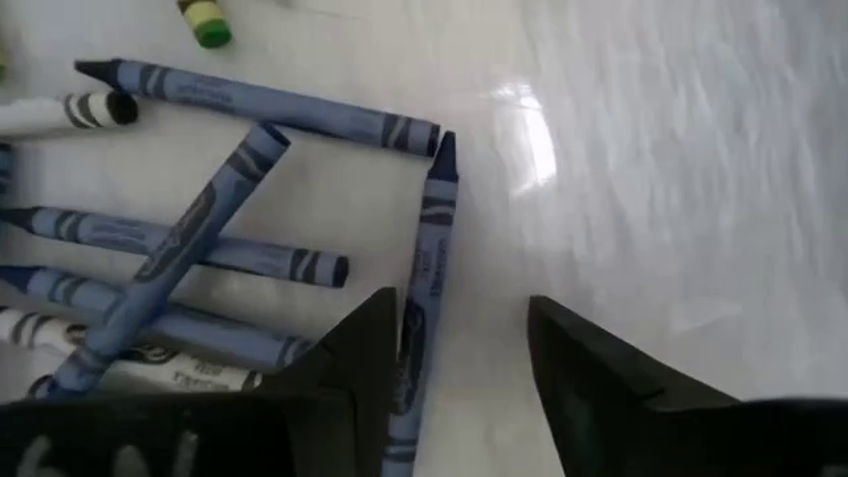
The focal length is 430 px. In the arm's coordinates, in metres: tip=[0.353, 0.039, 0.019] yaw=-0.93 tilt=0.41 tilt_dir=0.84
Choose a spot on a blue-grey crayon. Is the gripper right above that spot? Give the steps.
Blue-grey crayon: pixel (342, 121)
Where the gripper would land: (468, 312)
Gap right in the image ≈ -0.030 m
Gap up in the image ≈ 0.047 m
Image right, in the arm's axes = (cos(yaw), sin(yaw)) = (cos(-0.93), sin(-0.93)) = (0.598, -0.802)
Image up, in the arm's axes = (-sin(yaw), cos(yaw)) = (0.802, 0.598)
Move = gap right * image right + gap up * image up = -0.030 * (0.598, -0.802) + 0.047 * (0.802, 0.598) = (0.020, 0.052) m
Goal = tip + move = (0.353, 0.039) + (0.020, 0.052) = (0.373, 0.091) m
Length of the move = sqrt(0.020^2 + 0.052^2) = 0.056 m
Lined up (within 0.02 m)? 0.056 >= 0.02, so no
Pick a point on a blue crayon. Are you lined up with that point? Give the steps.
Blue crayon: pixel (422, 309)
Where the gripper would land: (468, 312)
Gap right in the image ≈ -0.011 m
Gap up in the image ≈ 0.002 m
Image right, in the arm's axes = (cos(yaw), sin(yaw)) = (cos(-0.93), sin(-0.93)) = (0.598, -0.802)
Image up, in the arm's axes = (-sin(yaw), cos(yaw)) = (0.802, 0.598)
Move = gap right * image right + gap up * image up = -0.011 * (0.598, -0.802) + 0.002 * (0.802, 0.598) = (-0.005, 0.010) m
Goal = tip + move = (0.353, 0.039) + (-0.005, 0.010) = (0.348, 0.049) m
Length of the move = sqrt((-0.005)^2 + 0.010^2) = 0.011 m
Lined up (within 0.02 m)? 0.011 < 0.02, so yes
